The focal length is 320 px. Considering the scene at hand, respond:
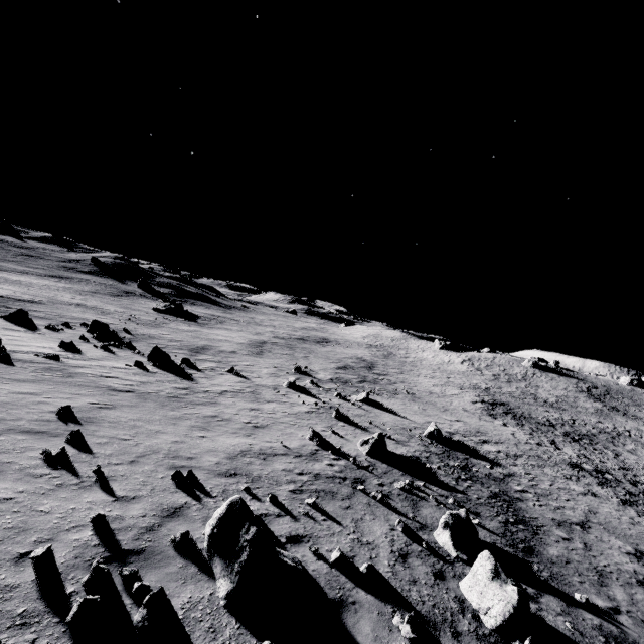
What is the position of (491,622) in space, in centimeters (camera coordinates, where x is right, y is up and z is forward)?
(386, -684, 733)

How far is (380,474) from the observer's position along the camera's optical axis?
1488cm

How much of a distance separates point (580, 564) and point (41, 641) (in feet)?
52.4

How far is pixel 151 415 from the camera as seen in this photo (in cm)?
1359

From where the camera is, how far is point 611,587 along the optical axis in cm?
1092

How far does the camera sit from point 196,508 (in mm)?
8031

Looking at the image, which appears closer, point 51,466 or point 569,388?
point 51,466

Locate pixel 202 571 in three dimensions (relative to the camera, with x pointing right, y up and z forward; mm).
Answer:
(-2294, -4792, 6195)

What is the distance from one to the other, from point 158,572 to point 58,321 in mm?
34566

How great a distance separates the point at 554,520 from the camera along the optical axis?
15.0 meters

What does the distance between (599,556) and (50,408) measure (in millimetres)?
21600

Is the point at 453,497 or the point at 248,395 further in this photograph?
the point at 248,395

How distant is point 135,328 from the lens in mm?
37875

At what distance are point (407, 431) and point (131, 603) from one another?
20556mm

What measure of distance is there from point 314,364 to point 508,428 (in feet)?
75.8

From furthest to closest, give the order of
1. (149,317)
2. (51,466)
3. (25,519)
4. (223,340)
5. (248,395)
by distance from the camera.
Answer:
(149,317) → (223,340) → (248,395) → (51,466) → (25,519)

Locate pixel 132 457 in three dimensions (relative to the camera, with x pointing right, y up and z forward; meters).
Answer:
(-5.65, -4.03, 9.59)

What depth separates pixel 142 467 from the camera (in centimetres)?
920

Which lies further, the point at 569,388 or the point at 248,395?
the point at 569,388

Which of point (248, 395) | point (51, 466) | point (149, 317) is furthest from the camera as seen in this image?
point (149, 317)

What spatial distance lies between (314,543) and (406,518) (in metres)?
4.68

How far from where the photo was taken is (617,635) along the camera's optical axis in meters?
8.51

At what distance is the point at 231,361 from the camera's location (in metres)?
32.9
